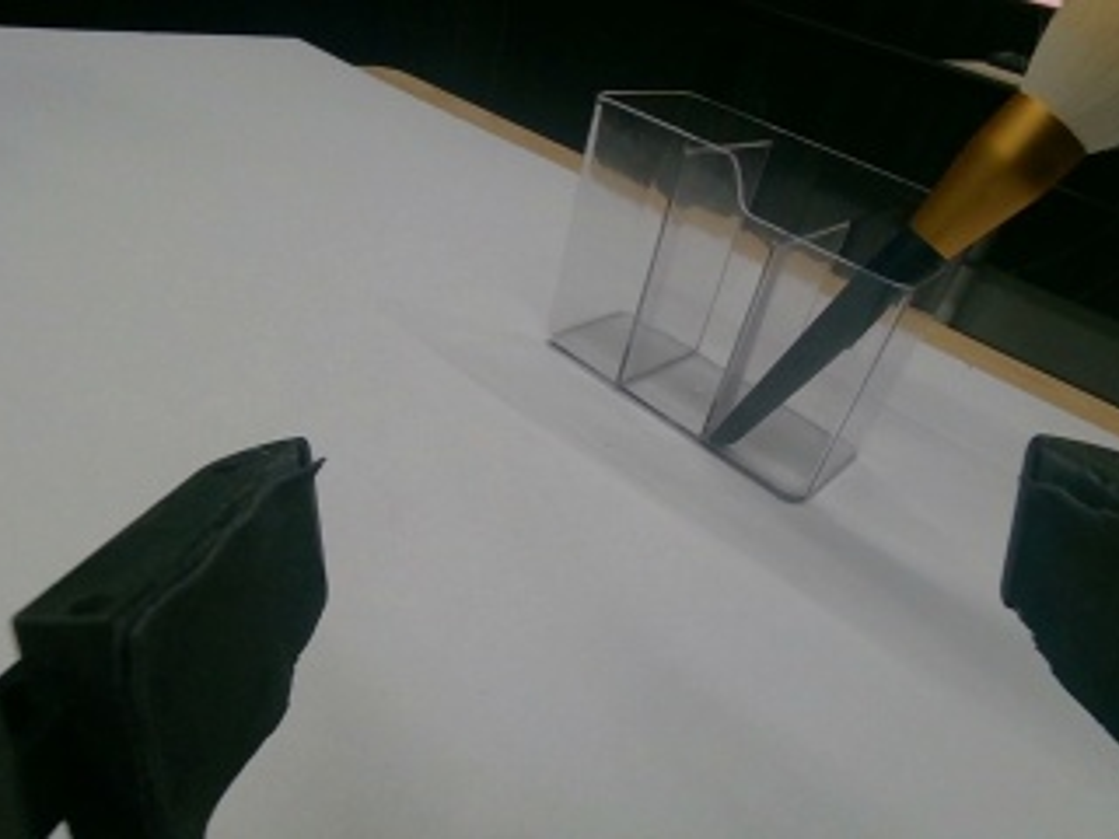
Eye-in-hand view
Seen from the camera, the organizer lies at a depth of 243 mm.
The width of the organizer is 131 mm.
